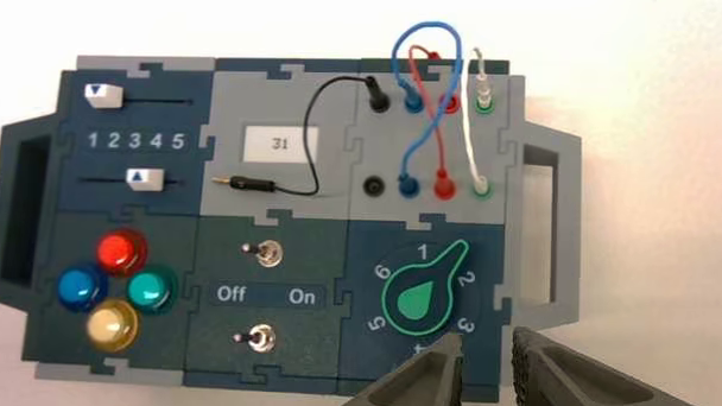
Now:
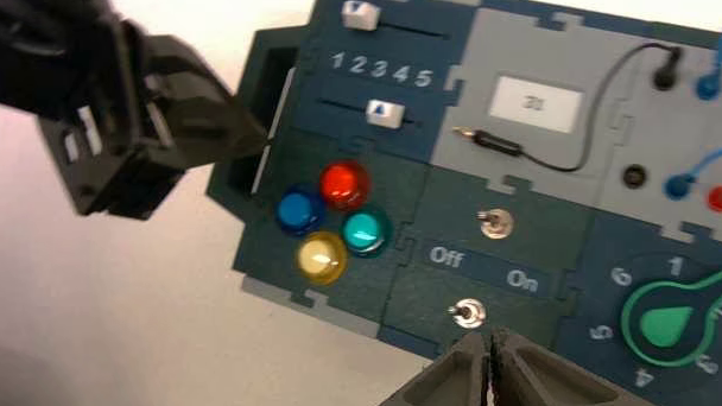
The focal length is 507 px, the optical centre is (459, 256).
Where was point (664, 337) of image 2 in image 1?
[418, 311]
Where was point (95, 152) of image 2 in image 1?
out of view
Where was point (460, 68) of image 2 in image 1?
[208, 126]
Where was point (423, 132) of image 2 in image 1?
[187, 188]
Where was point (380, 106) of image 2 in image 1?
[137, 173]
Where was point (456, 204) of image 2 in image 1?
[230, 245]
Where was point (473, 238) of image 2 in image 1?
[251, 270]
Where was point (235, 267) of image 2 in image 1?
[25, 358]
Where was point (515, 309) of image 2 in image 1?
[302, 323]
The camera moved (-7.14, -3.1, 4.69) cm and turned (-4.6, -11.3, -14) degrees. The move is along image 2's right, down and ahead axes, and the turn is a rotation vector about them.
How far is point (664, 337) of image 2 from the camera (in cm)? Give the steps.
Match in image 1: (418, 311)
Lens distortion: small
Without the rotation = (418, 311) rotated by (4.6, 11.3, 14) degrees = (510, 271)
Shift in x = 510 - 664 = -154 px
Pixels from centre = 510 - 459 = 51 px
Depth = (focal length * move right - pixels from centre * move ahead) / shift = (507 * (-7.14) - 51 * 4.69) / (-154) = (-3619.98 - 239.19) / (-154) = -3859.17 / (-154) = 25.1 cm
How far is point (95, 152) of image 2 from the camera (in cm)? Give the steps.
Match in image 1: out of view, so can't triangulate
Estimated depth ≈ 21.7 cm
